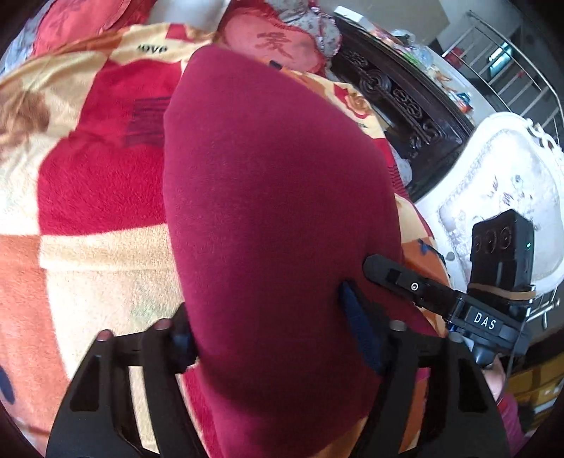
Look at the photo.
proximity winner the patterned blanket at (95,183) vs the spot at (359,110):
patterned blanket at (95,183)
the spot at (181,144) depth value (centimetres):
9
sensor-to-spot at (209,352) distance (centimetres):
8
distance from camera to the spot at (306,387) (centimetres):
9
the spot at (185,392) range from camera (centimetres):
9
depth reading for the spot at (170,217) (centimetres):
9
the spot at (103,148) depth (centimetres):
10
